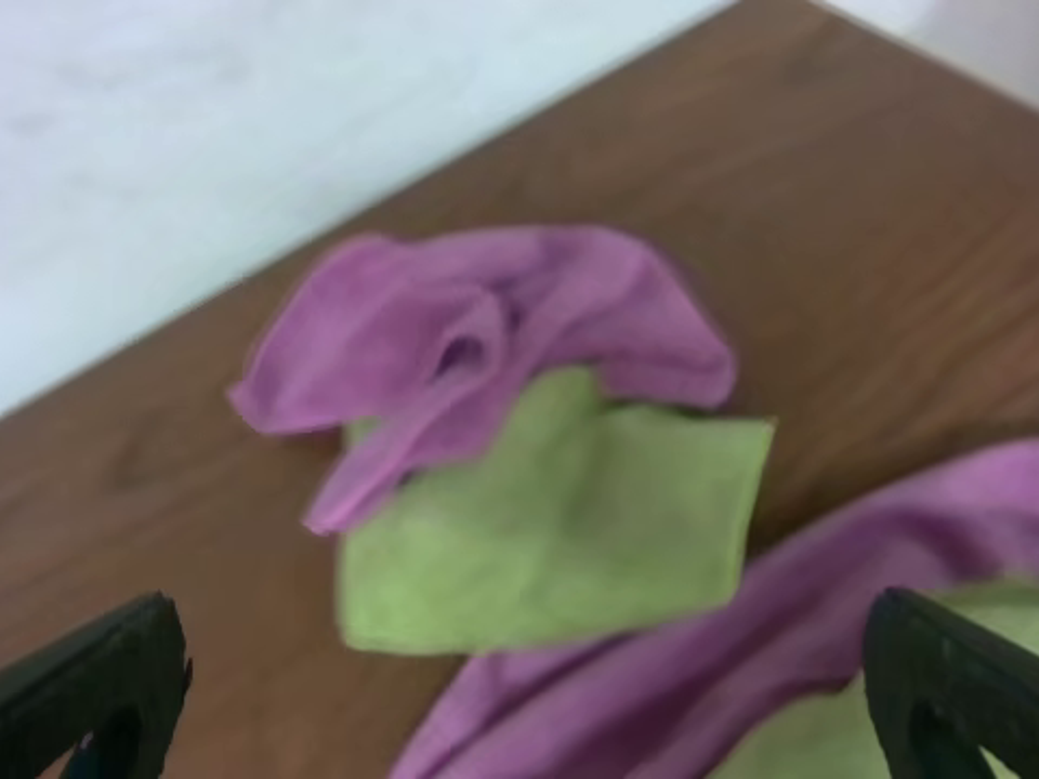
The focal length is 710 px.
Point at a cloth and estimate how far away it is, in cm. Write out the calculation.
Pixel: (412, 338)
Edge pixels: (244, 419), (674, 276)
Apparent span = √((674 − 244)² + (419 − 276)²) = 453 px
Physical span ≈ 22.9 cm
Depth = focal length × physical span / apparent span = 710 × 22.9 / 453 = 35.9 cm
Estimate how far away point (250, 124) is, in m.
0.39
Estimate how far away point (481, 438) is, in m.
0.30
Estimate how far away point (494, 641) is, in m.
0.27
